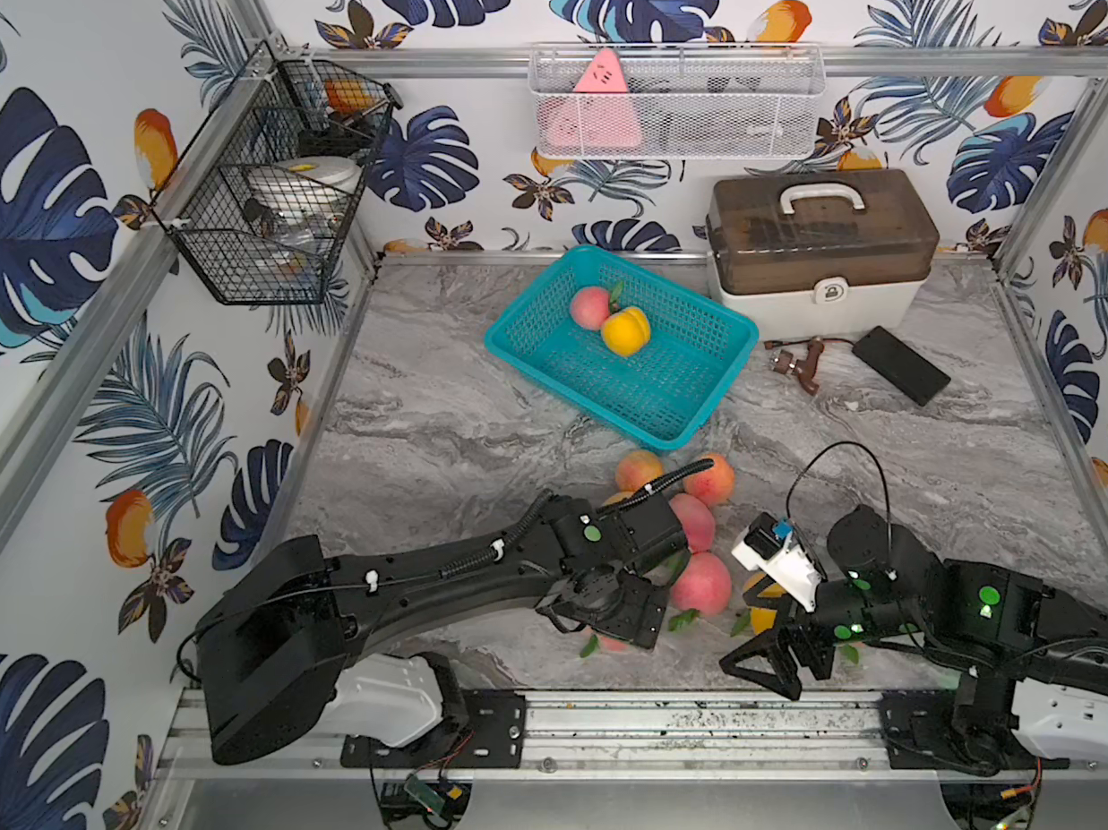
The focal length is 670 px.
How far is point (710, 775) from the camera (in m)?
0.74
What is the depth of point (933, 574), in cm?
57.6
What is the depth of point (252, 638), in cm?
44.7
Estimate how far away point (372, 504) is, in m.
0.94
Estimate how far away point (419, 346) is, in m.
1.12
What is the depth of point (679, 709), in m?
0.78
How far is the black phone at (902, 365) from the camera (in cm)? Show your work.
Opposite edges: (866, 336), (937, 394)
Physical size ~ 14.1 cm
Size in pixels = sqrt((937 - 866)**2 + (394 - 336)**2) = 92 px
Distance = focal length * physical size / size in pixels = 670 * 14.1 / 92 = 102.7 cm
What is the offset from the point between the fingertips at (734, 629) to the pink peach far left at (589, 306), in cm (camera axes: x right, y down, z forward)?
-18.8, -35.4, 38.5
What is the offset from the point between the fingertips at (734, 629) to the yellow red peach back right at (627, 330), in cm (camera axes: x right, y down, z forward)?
-12.5, -31.5, 35.1
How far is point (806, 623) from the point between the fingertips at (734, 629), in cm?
10.7
